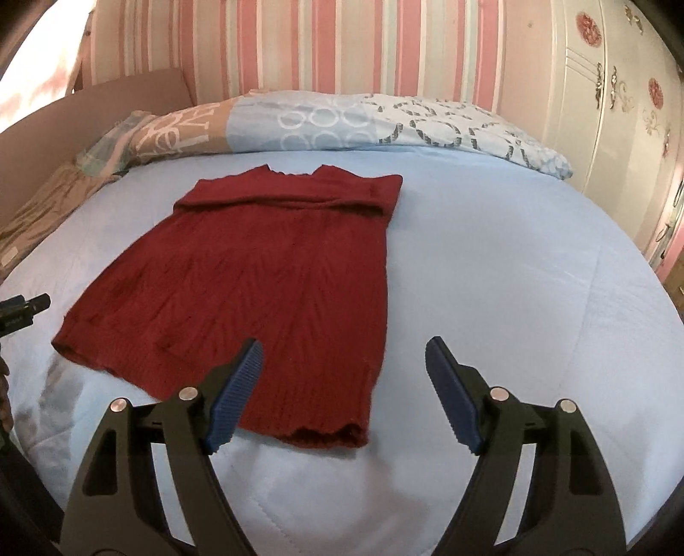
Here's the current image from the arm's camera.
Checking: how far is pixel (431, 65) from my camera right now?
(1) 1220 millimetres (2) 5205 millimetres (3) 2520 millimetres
1

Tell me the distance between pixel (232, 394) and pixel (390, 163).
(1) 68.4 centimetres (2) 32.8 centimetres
1

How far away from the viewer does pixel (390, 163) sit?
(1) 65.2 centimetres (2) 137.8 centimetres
1

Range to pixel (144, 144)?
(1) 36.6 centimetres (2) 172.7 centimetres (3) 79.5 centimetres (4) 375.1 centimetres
3

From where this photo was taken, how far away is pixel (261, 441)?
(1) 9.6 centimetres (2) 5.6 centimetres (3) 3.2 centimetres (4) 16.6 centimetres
4

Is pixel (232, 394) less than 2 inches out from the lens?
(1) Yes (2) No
2

